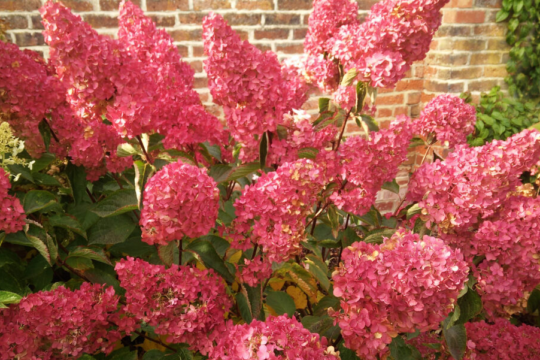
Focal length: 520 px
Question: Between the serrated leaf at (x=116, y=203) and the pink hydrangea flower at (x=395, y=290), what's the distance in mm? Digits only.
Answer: 406

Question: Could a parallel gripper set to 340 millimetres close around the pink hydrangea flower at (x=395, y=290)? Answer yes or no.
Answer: Yes

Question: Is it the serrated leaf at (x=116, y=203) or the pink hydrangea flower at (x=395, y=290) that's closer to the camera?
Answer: pink hydrangea flower

